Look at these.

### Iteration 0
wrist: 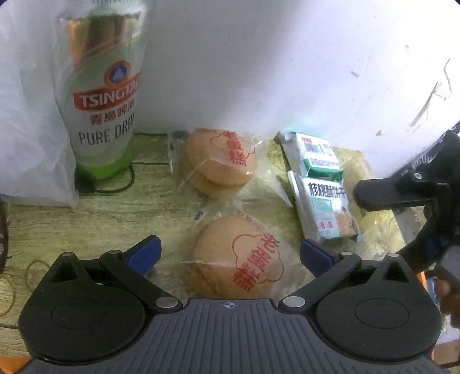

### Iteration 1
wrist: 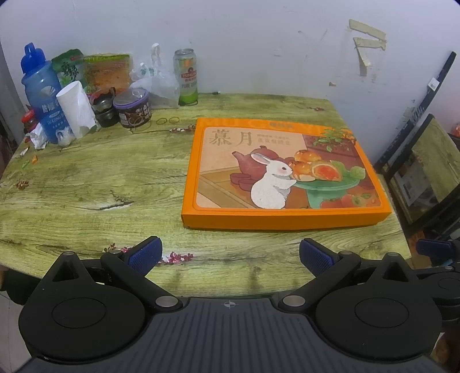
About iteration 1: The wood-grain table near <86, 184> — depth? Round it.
42 cm.

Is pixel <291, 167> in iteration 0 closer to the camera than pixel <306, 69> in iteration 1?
Yes.

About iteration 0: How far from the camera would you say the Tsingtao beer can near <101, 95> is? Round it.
10 cm.

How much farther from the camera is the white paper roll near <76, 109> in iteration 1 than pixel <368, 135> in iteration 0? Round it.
9 cm.

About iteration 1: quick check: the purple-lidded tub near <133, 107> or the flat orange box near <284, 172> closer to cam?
The flat orange box.

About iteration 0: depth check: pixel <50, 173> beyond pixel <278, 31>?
No.

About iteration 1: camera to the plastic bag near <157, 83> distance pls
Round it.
50 cm.

